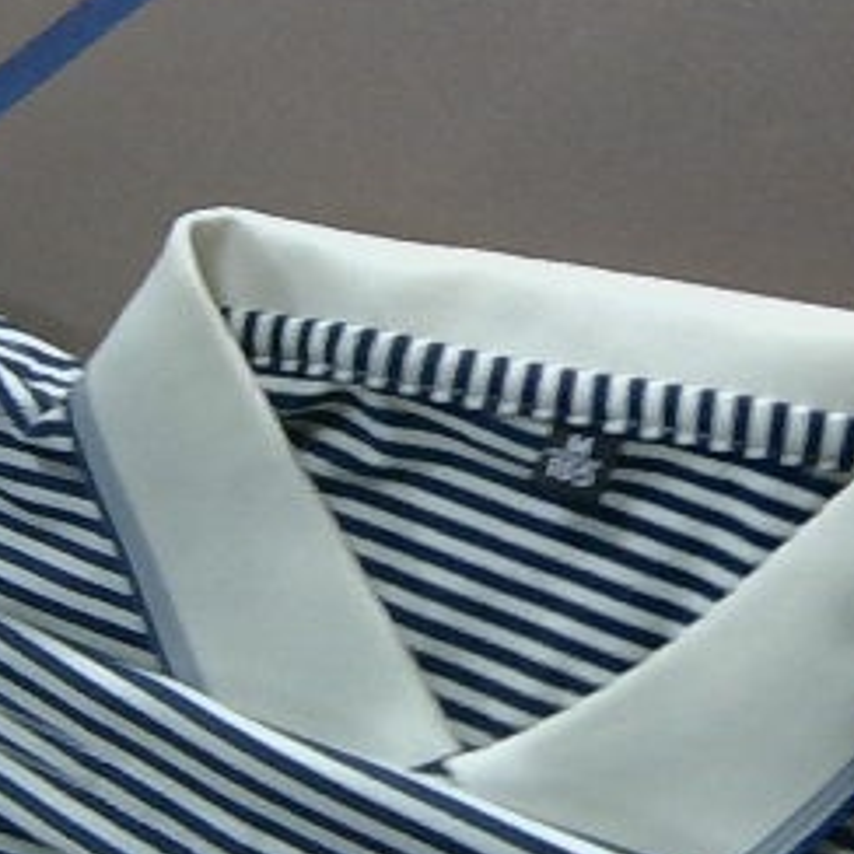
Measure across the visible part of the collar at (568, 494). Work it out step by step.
True size ≈ 9.9 cm
Edge pixels: (518, 810), (604, 271)
Size in pixels = sqrt((604 - 518)^2 + (810 - 271)^2) = 546 px
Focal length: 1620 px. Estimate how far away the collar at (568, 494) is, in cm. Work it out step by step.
Distance from the camera = focal length * true size / size in pixels = 1620 * 9.9 / 546 = 29.4 cm
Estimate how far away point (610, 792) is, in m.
0.280
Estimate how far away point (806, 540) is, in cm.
28.4
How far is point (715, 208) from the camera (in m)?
0.316
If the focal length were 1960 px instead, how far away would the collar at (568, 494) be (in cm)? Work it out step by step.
Distance from the camera = focal length * true size / size in pixels = 1960 * 9.9 / 546 = 35.5 cm
